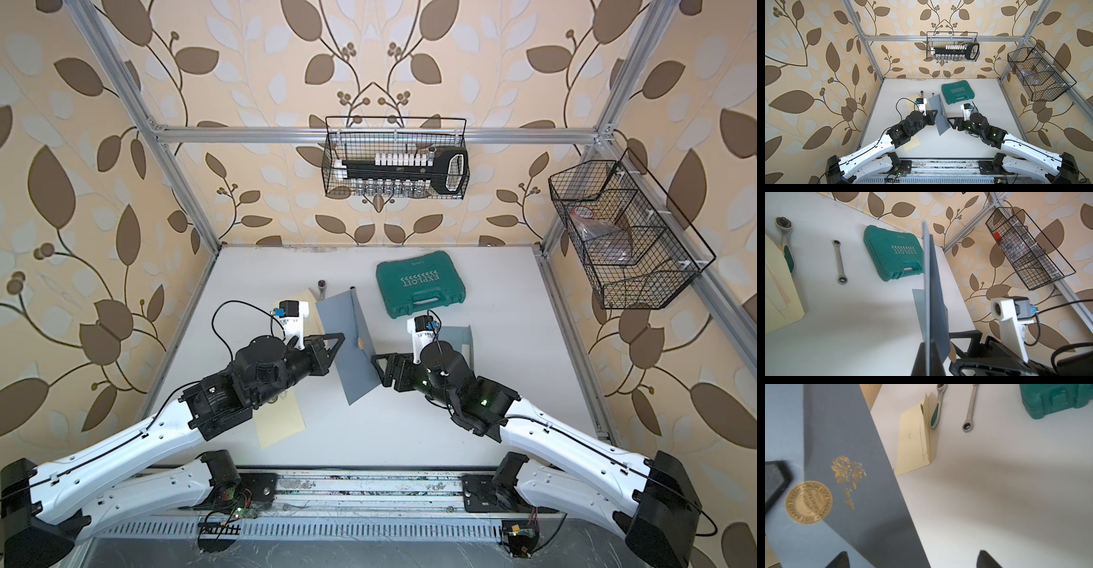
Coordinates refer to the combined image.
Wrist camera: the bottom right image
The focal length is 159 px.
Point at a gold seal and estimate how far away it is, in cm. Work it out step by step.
Pixel: (808, 502)
Edge pixels: (792, 518), (825, 486)
Size in the image = sqrt((825 - 792)^2 + (518 - 486)^2) = 46 px
Actual size: about 3.0 cm
Distance = focal length * actual size / size in the image = 159 * 3.0 / 46 = 10.4 cm
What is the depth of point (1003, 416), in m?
0.30
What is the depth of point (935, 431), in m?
0.40
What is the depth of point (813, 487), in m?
0.11
